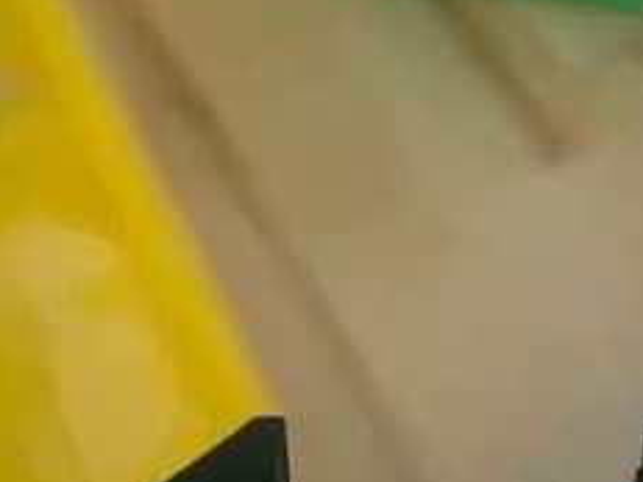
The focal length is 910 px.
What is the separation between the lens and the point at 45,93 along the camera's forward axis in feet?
0.838

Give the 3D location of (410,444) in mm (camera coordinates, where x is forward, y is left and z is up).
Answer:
(207, -21, -47)

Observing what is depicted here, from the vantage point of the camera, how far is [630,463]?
200 millimetres

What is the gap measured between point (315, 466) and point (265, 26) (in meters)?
0.130

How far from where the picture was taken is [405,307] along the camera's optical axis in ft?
0.732

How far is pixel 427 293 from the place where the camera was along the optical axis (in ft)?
0.736

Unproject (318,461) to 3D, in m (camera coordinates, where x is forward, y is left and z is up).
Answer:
(0.208, 0.000, -0.051)

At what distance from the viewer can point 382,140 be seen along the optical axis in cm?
24.6

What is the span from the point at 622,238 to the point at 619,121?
0.118ft

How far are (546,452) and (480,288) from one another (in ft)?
0.145

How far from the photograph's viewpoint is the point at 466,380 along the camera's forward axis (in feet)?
0.699

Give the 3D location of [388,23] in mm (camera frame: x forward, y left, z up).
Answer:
(265, -20, 63)

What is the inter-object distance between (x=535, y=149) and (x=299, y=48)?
7.4cm

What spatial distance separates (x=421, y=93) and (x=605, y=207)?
6.0 centimetres

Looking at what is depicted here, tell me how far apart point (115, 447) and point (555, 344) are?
4.21 inches

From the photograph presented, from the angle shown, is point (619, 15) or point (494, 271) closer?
point (494, 271)

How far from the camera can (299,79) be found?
25.8 centimetres

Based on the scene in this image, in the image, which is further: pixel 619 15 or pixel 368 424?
pixel 619 15

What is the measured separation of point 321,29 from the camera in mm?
266

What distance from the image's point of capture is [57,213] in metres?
0.240

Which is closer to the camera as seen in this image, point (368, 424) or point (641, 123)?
point (368, 424)
